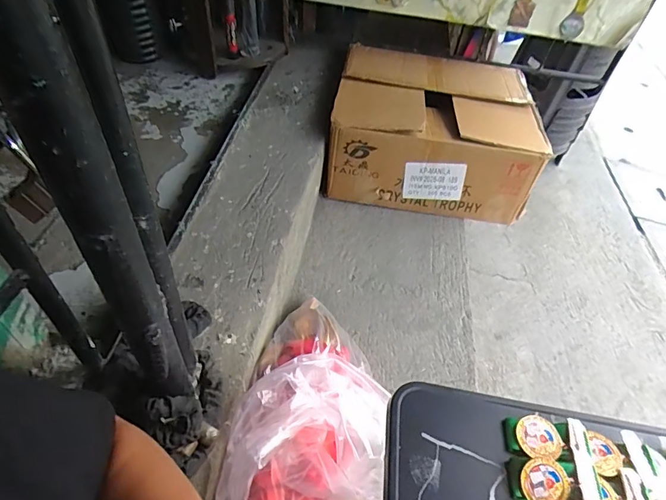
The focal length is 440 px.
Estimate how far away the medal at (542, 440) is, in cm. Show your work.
Edges: (516, 437), (561, 437)
True size ≈ 3.9 cm
Size in the image = 561 - 516 = 45 px
Distance = focal length * true size / size in the image = 440 * 3.9 / 45 = 38.1 cm
